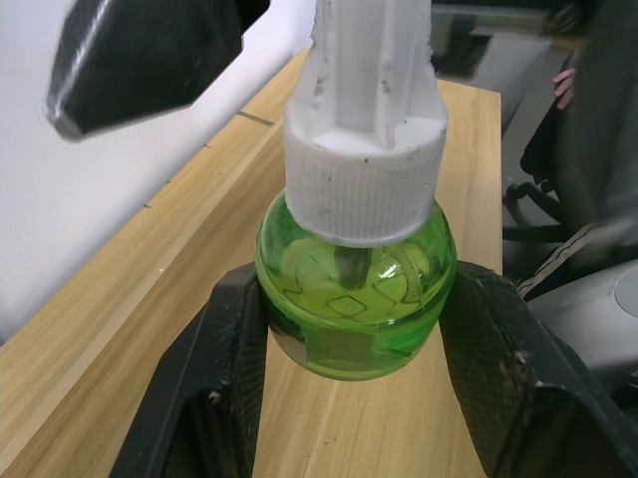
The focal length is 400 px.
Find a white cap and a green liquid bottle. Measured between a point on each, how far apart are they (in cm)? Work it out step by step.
White cap: pixel (366, 117), depth ≈ 5.4 cm
Green liquid bottle: pixel (353, 313), depth ≈ 7.0 cm
Difference across the image ≈ 3.0 cm
Depth difference = 7.0 - 5.4 = 1.6 cm
Straight-line distance = √(difference across the image² + depth difference²) = √(3.0² + 1.6²) = 3.4 cm
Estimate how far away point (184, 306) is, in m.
0.252
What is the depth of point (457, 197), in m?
0.362
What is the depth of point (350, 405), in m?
0.217
